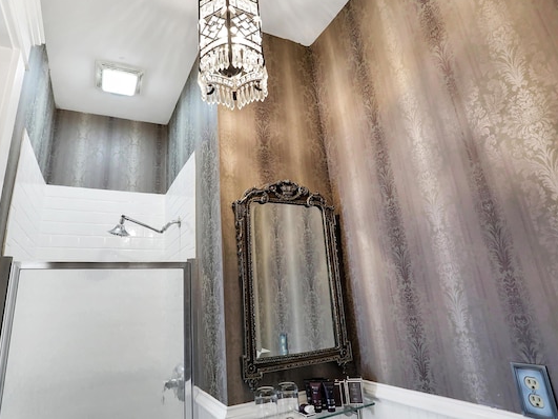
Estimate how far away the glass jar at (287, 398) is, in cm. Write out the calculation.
Opposite edges: (287, 381), (287, 412)
True span: about 12.7 cm
Apparent span = 412 - 381 = 31 px
Focal length: about 330 px
Distance from the camera = focal length * true span / apparent span = 330 * 12.7 / 31 = 135.2 cm
